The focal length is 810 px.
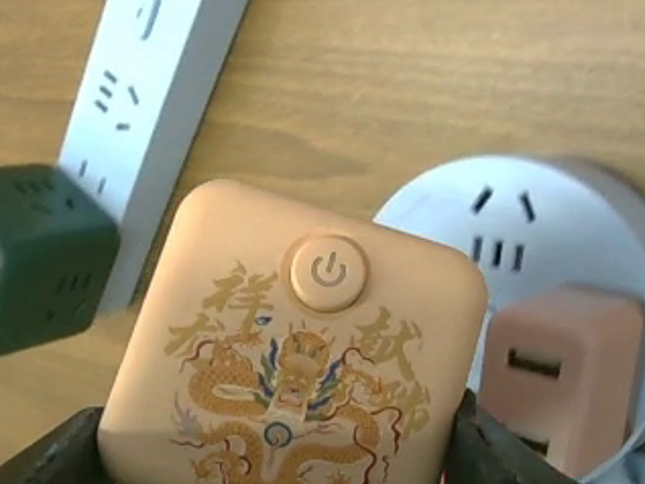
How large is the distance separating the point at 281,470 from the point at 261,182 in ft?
0.650

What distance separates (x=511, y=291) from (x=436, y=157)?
6.1 cm

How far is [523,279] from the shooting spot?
0.223m

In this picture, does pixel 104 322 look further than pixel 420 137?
Yes

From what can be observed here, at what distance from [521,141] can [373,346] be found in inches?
5.43

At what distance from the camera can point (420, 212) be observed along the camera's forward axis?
0.793 feet

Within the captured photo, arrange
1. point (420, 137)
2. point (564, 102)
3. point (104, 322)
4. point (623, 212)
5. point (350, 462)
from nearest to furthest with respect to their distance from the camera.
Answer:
point (350, 462), point (623, 212), point (564, 102), point (420, 137), point (104, 322)

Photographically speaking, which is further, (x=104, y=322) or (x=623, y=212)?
(x=104, y=322)

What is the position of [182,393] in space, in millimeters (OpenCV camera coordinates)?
(-23, 25, 128)

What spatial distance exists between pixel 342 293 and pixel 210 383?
2.6 centimetres

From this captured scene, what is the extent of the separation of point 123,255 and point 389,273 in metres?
0.223

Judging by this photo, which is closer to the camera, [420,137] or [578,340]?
[578,340]

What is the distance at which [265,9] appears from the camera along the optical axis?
11.82 inches

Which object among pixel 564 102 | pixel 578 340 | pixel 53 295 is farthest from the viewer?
pixel 53 295

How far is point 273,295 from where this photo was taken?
0.134 meters

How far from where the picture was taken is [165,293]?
0.134m

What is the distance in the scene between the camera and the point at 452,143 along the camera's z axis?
0.264 metres

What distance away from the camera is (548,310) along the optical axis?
18.0 cm

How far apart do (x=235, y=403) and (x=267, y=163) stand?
190 mm

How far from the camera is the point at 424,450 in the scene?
12.8 centimetres

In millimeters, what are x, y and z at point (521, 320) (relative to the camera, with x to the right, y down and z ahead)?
(44, 18, 178)

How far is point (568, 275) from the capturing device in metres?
0.216

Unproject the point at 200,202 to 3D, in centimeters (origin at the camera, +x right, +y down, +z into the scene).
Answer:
(-2.1, -0.7, 14.0)
